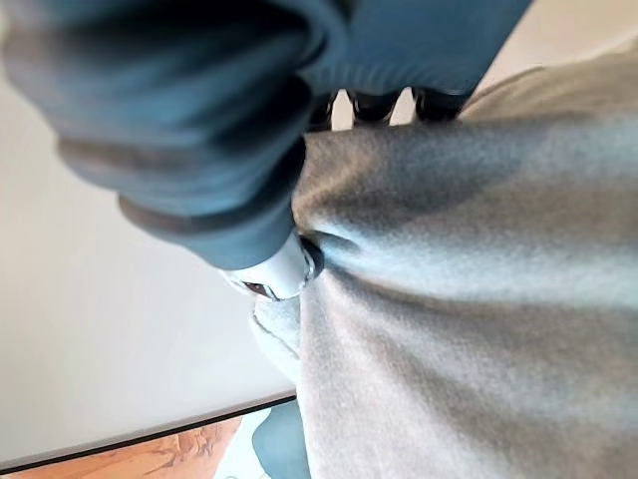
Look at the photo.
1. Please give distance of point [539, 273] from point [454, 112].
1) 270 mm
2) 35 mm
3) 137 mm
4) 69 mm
4
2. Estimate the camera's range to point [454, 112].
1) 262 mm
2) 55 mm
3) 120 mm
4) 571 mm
3
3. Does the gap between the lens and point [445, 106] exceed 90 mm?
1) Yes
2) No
1
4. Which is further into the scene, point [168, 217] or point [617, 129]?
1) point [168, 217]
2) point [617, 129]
2
